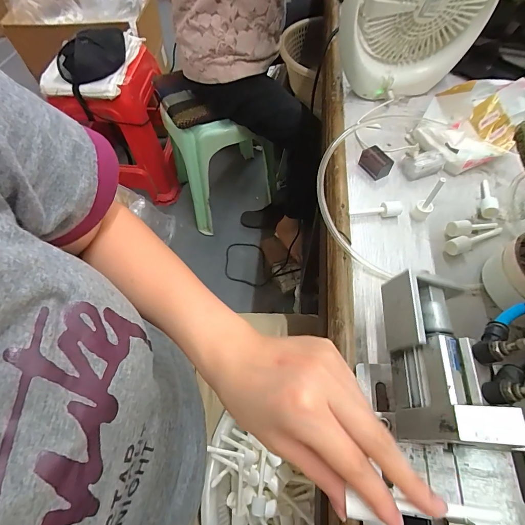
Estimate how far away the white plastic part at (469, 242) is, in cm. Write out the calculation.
Endpoints: (443, 250), (501, 232)
Real size ≈ 6.9 cm
Apparent size = √((501 − 443)² + (250 − 232)²) = 61 px
Focal length ≈ 330 px
Depth = focal length × real size / apparent size = 330 × 6.9 / 61 = 37.3 cm
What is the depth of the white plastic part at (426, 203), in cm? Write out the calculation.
Endpoints: (446, 178), (413, 219)
Real size ≈ 6.1 cm
Apparent size = √((446 − 413)² + (219 − 178)²) = 53 px
Depth = focal length × real size / apparent size = 330 × 6.1 / 53 = 38.0 cm
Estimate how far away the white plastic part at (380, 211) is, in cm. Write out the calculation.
Endpoints: (349, 214), (403, 210)
Real size ≈ 6.5 cm
Apparent size = √((403 − 349)² + (214 − 210)²) = 54 px
Depth = focal length × real size / apparent size = 330 × 6.5 / 54 = 39.7 cm
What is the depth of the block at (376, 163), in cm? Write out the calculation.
Endpoints: (363, 150), (388, 174)
Real size ≈ 4.7 cm
Apparent size = √((388 − 363)² + (174 − 150)²) = 35 px
Depth = focal length × real size / apparent size = 330 × 4.7 / 35 = 44.3 cm
